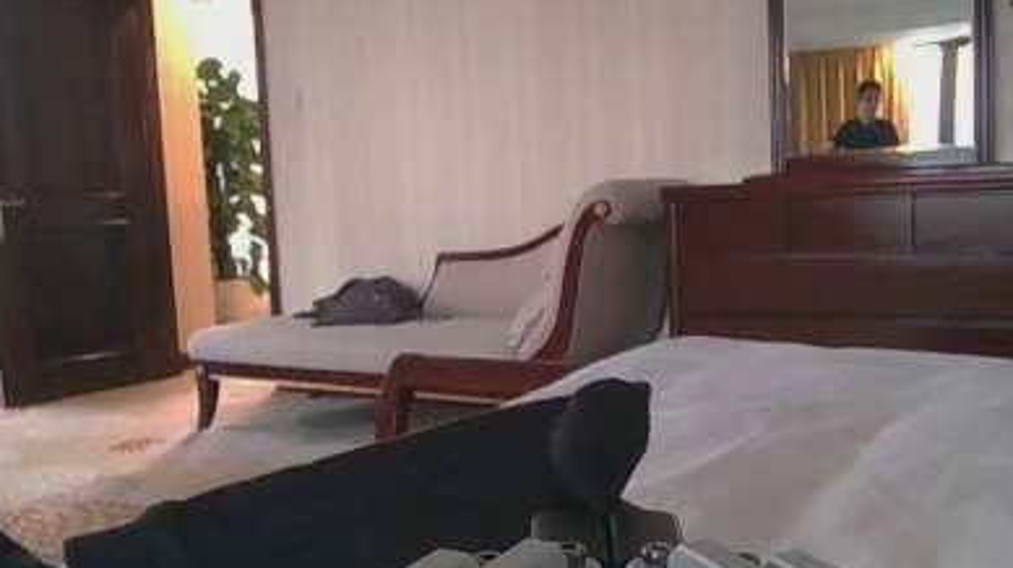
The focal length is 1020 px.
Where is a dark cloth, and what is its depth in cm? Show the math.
Position in the image: (368, 300)
Edge pixels: (316, 300), (420, 300)
Apparent size = 420 - 316 = 104 px
True size: about 44.5 cm
Distance = focal length * true size / apparent size = 1020 * 44.5 / 104 = 436.4 cm
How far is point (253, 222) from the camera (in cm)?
523.3
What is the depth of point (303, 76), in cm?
453.1
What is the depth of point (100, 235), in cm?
485.6
